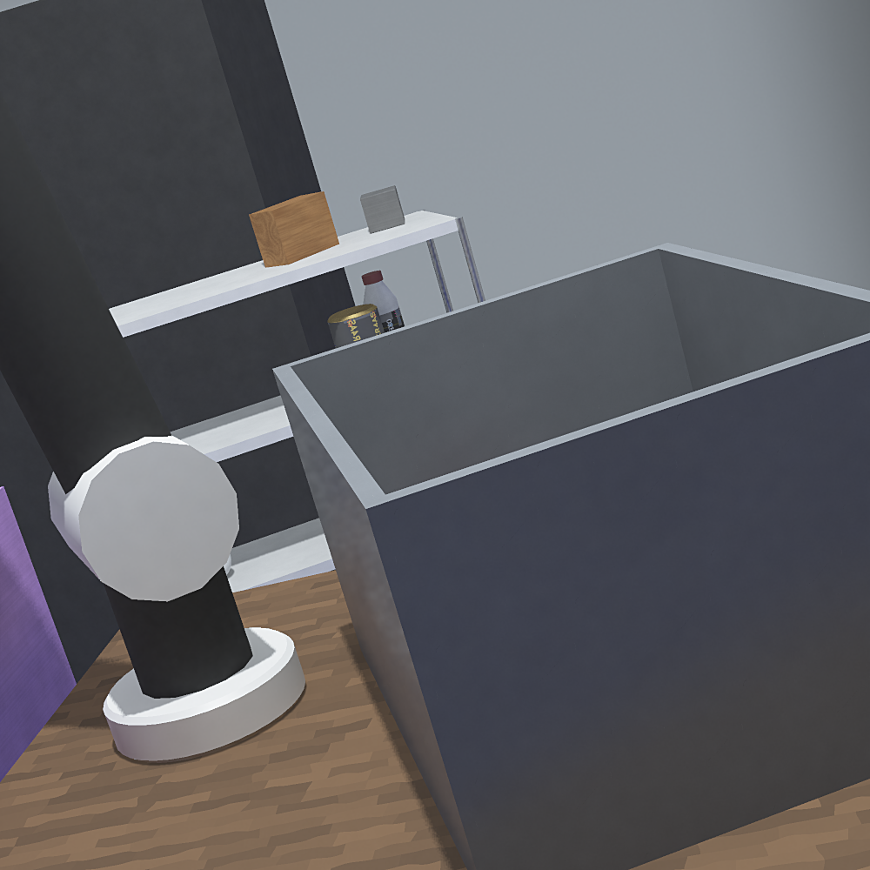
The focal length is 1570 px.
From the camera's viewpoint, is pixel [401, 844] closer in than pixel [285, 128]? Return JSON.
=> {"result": true}
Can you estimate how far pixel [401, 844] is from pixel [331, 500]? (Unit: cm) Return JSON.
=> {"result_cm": 20.1}
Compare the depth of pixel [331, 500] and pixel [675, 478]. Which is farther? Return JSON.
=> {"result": "pixel [331, 500]"}
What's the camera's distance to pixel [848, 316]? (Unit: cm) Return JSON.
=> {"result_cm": 84.7}
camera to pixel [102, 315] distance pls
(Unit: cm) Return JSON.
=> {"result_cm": 102.1}
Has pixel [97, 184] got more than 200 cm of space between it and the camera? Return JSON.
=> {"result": true}
